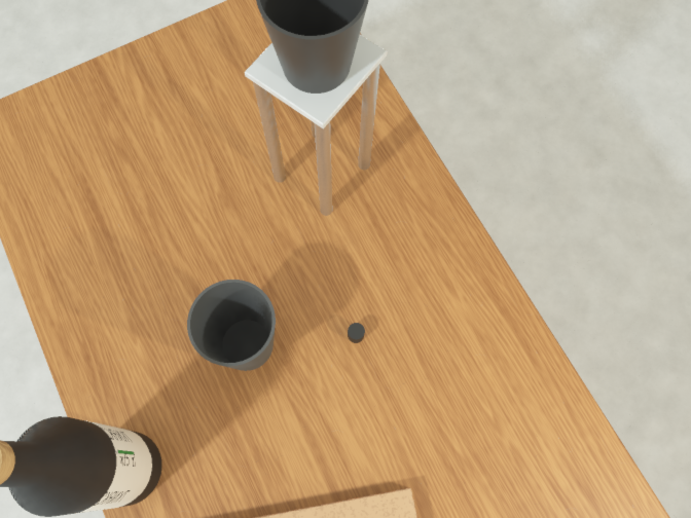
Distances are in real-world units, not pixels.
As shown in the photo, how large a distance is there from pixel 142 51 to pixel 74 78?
94 millimetres

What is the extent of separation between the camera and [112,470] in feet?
1.758

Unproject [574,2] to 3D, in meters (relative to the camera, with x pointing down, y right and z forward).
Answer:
(-0.668, 0.594, 1.735)

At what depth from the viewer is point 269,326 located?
687 mm

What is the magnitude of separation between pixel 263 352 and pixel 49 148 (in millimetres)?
411

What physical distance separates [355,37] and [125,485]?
1.421 feet

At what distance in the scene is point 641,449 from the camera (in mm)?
1384

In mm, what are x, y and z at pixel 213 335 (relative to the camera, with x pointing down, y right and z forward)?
(81, -141, 692)

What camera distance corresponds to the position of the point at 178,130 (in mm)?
813

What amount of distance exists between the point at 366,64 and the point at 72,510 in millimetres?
442

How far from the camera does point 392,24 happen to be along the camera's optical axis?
1711 mm

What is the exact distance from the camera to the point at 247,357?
721 mm

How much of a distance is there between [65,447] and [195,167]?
1.329 feet

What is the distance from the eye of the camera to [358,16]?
490mm

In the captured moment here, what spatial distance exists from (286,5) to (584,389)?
1.631 feet

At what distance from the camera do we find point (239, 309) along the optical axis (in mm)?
703

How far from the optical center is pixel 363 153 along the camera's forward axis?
29.85 inches

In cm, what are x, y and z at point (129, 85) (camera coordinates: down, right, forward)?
(-22.3, -27.9, 83.3)
